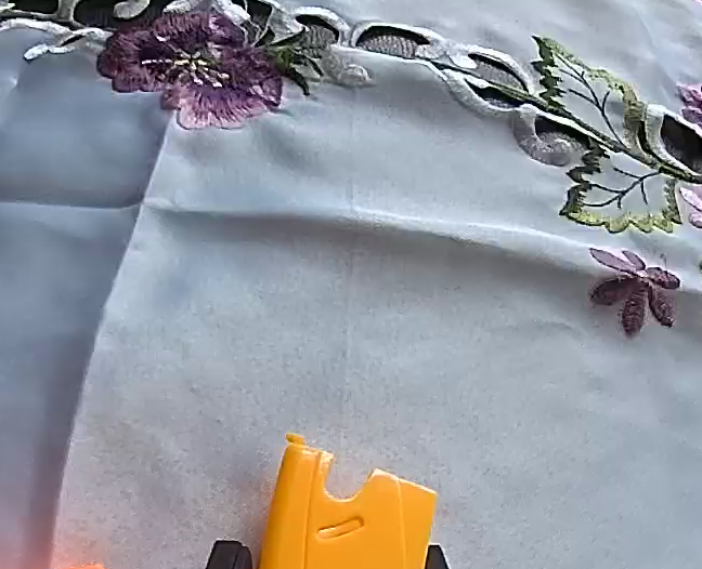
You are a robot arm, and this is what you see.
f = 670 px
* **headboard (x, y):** Not found.
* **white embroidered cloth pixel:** 4,283
